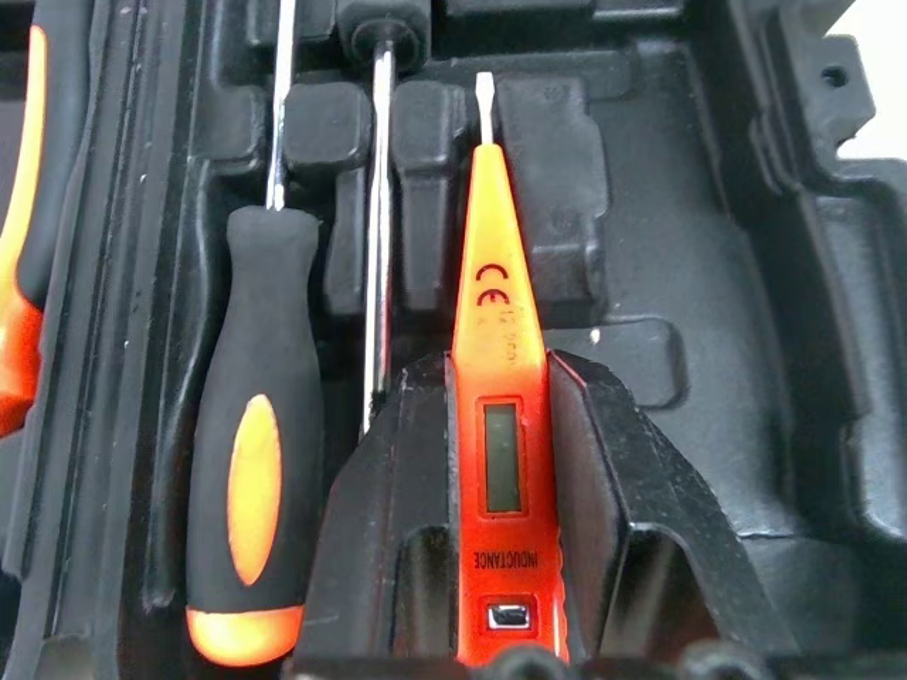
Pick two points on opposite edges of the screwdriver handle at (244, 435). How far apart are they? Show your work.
Real size ≈ 2.1 cm
Opposite edges: (196, 432), (322, 442)
Size in pixels = √((322 − 196)² + (442 − 432)²) = 126 px
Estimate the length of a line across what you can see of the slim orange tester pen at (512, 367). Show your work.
Real size ≈ 1.5 cm
Opposite edges: (454, 369), (546, 367)
Size in pixels = √((546 − 454)² + (369 − 367)²) = 92 px
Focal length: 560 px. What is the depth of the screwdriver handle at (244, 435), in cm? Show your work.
Depth = focal length × real size / size in pixels = 560 × 2.1 / 126 = 9.3 cm
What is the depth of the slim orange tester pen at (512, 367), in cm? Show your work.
Depth = focal length × real size / size in pixels = 560 × 1.5 / 92 = 9.1 cm
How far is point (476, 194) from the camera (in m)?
0.10
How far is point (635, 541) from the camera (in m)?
0.06
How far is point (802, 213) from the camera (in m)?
0.11
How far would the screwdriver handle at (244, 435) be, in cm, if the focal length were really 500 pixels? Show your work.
Depth = focal length × real size / size in pixels = 500 × 2.1 / 126 = 8.3 cm
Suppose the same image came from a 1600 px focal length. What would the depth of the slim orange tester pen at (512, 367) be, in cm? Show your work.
Depth = focal length × real size / size in pixels = 1600 × 1.5 / 92 = 26.1 cm
